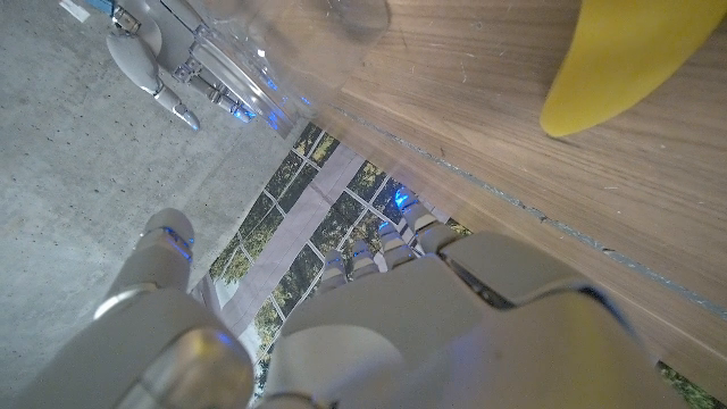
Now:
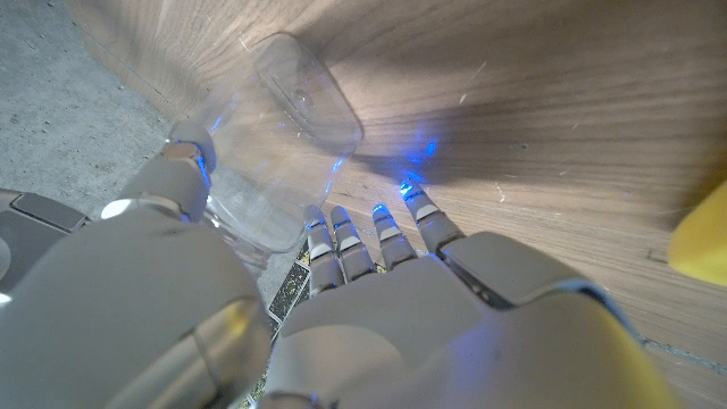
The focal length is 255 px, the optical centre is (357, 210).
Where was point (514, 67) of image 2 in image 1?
out of view
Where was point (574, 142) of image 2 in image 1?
[508, 24]
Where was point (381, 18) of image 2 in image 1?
out of view
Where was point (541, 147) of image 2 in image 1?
[489, 26]
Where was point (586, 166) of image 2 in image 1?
[515, 47]
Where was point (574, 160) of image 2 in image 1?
[508, 41]
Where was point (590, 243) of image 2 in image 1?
[516, 124]
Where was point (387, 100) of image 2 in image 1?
out of view
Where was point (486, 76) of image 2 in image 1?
out of view
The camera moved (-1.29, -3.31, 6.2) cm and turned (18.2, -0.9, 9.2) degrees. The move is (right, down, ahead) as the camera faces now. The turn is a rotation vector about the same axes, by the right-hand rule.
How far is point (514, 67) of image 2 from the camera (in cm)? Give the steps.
Same point in image 1: out of view, so can't triangulate
Estimated depth ≈ 8.9 cm
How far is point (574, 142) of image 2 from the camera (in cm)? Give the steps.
Same point in image 1: (508, 24)
Lens distortion: small, but non-square pixels can throw off triangulation
Estimated depth ≈ 10.0 cm
